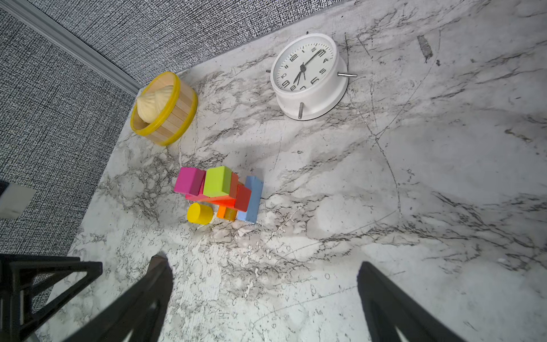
The distance between the lens and the spot at pixel (147, 284) is 7.8 centimetres.
Comparing how far the spot at pixel (168, 30) and the spot at pixel (273, 302) are from the camera, the farther is the spot at pixel (168, 30).
Measured from the camera, the farther of the spot at pixel (140, 43) and the spot at pixel (269, 39) is the spot at pixel (140, 43).
The estimated distance from the spot at pixel (219, 90) to the spot at pixel (168, 30) is 25.1 centimetres.
